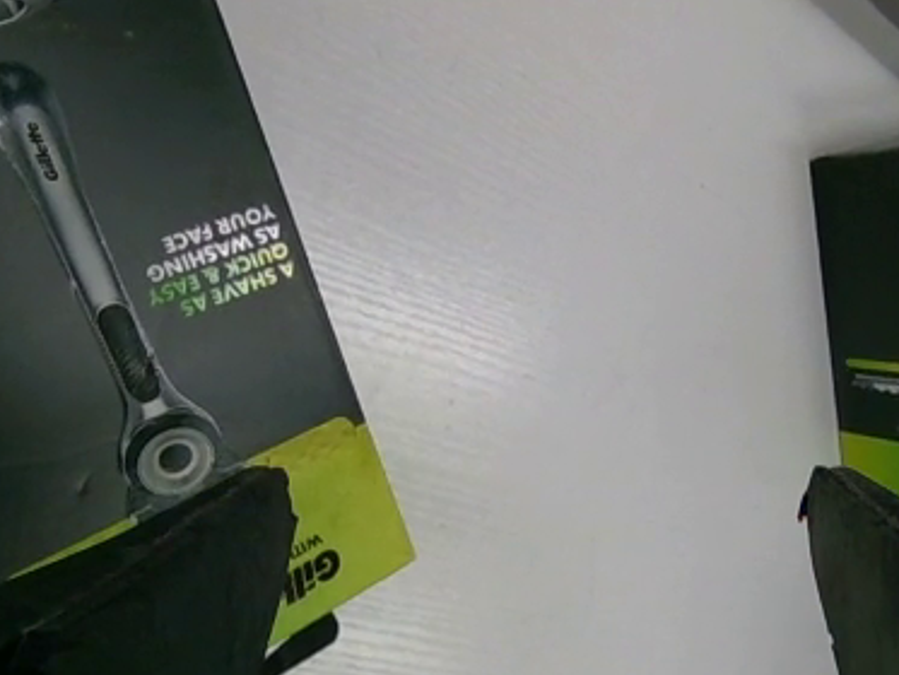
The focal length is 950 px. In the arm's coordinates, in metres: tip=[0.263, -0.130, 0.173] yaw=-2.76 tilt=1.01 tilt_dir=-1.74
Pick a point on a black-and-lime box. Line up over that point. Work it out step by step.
Black-and-lime box: pixel (66, 295)
Spot straight below the gripper: (280, 422)
Offset right in the image ≈ -0.047 m
Offset up in the image ≈ 0.032 m
Image right, in the arm's axes = (cos(yaw), sin(yaw)) = (cos(-2.76), sin(-2.76)) = (-0.928, -0.372)
Image up, in the arm's axes = (-sin(yaw), cos(yaw)) = (0.372, -0.928)
Move = offset right × image right + offset up × image up = -0.047 × (-0.928, -0.372) + 0.032 × (0.372, -0.928) = (0.056, -0.012) m
Goal = tip + move = (0.263, -0.130) + (0.056, -0.012) = (0.319, -0.142) m
Distance to move = √(0.056² + (-0.012)²) = 0.057 m
Already lined up (within 0.02 m)? 0.057 ≥ 0.02, so no
